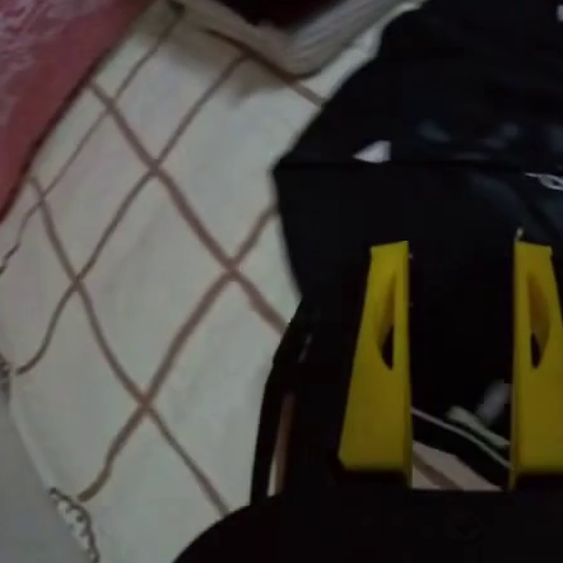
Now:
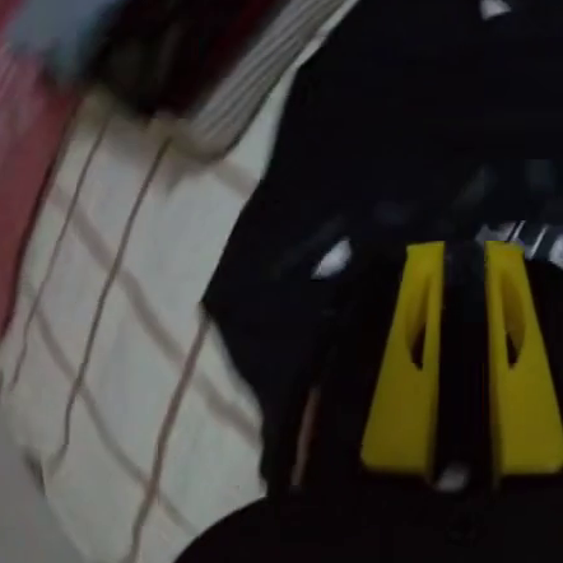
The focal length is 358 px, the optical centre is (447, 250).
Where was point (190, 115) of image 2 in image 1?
[291, 31]
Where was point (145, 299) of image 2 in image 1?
[188, 200]
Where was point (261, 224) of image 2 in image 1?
[346, 141]
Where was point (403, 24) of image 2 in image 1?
[492, 9]
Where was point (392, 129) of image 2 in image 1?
[480, 87]
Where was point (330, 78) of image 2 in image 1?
[425, 36]
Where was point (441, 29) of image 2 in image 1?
[524, 21]
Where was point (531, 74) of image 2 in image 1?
out of view
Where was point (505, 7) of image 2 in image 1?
out of view
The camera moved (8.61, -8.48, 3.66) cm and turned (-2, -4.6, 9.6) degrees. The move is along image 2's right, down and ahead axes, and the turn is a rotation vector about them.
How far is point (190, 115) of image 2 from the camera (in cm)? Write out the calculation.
In image 1: (291, 31)
Lens distortion: too large to triangulate
Depth by eye ~ 31.1 cm
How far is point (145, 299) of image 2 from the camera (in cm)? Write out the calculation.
In image 1: (188, 200)
Lens distortion: too large to triangulate
Depth by eye ~ 35.0 cm
